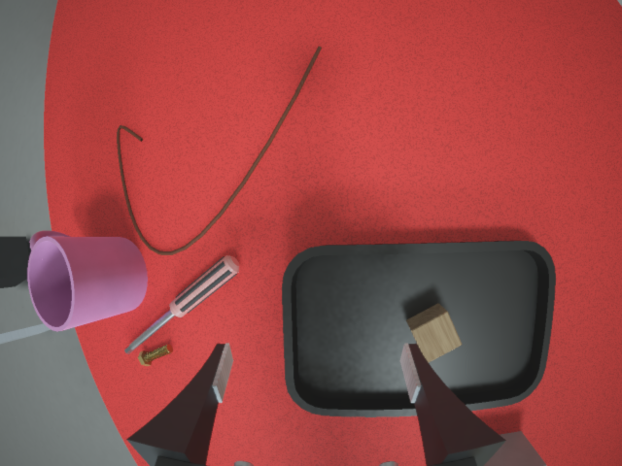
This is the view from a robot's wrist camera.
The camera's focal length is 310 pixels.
What lateral offset separates the tray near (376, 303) from the gripper's fingertips?
=> right by 4.0 cm
Relative to the TCP, is the cube near (433, 332) off to the right? (Y/N)
=> Y
Let me know if the bolt or the screwdriver is nearer to the fingertips.
=> the screwdriver
Along the tool's pointing axis, how far past the tip is the cube near (433, 332)?
=> 4.4 cm
